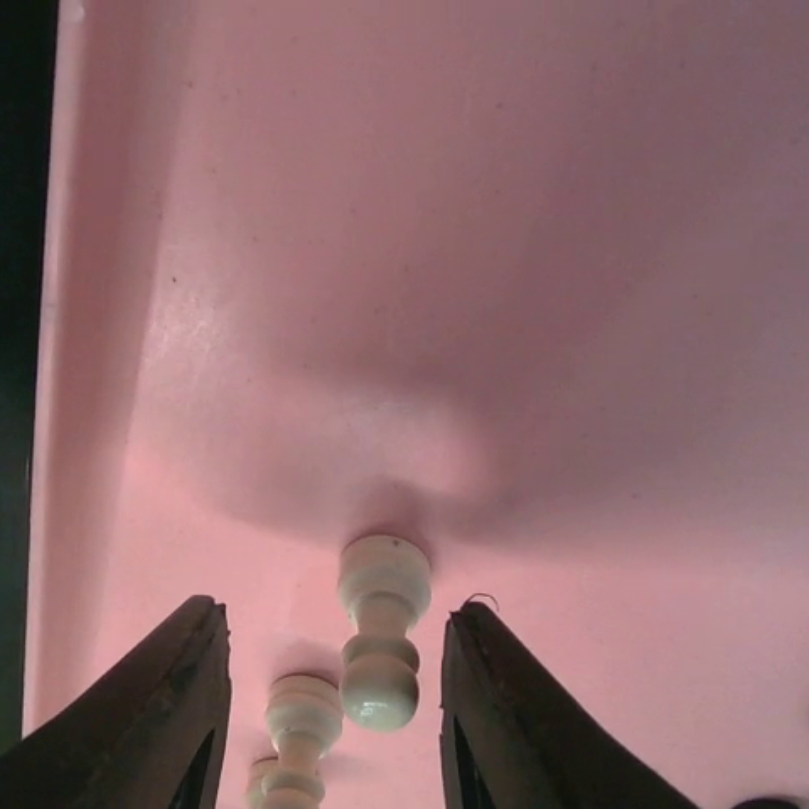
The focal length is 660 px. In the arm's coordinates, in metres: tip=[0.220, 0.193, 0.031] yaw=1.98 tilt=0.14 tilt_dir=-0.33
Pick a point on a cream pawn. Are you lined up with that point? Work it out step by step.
Cream pawn: at (380, 649)
Where the gripper would land: (341, 637)
Error right in the image ≈ 0.005 m
Error up in the image ≈ 0.000 m
Image right, in the arm's axes = (cos(yaw), sin(yaw)) = (cos(1.98), sin(1.98)) = (-0.398, 0.917)
Image up, in the arm's axes = (-sin(yaw), cos(yaw)) = (-0.917, -0.398)
Move = error right × image right + error up × image up = 0.005 × (-0.398, 0.917) + 0.000 × (-0.917, -0.398) = (-0.002, 0.005) m
Goal = tip + move = (0.220, 0.193) + (-0.002, 0.005) = (0.218, 0.198) m
Length of the move = √((-0.002)² + 0.005²) = 0.005 m
Lined up (within 0.02 m)? 0.005 < 0.02, so yes
